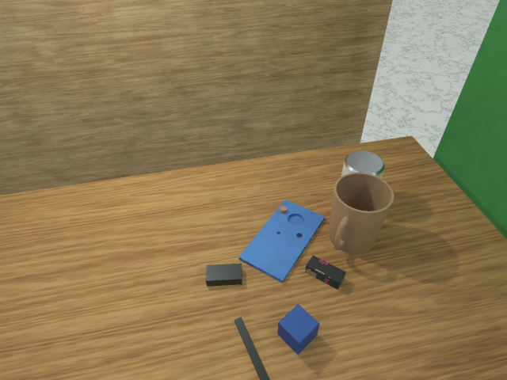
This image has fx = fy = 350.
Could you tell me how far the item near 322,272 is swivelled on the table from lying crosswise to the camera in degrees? roughly 35°
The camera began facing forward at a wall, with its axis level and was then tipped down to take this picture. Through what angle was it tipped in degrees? roughly 44°
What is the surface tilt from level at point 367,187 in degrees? roughly 87°
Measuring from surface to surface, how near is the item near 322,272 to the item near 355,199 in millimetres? roughly 27 millimetres
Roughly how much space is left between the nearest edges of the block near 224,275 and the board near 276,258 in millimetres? roughly 13 millimetres
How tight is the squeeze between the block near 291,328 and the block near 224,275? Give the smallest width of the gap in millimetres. roughly 103 millimetres
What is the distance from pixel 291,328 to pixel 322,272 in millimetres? roughly 121 millimetres
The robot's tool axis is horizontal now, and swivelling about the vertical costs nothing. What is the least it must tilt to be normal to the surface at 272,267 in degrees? roughly 90°
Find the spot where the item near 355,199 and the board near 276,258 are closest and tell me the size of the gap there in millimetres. roughly 19 millimetres
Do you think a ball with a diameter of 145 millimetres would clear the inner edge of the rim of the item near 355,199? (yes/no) no
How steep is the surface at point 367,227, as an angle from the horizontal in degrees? roughly 87°
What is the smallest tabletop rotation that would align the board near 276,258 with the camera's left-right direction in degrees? roughly 57°
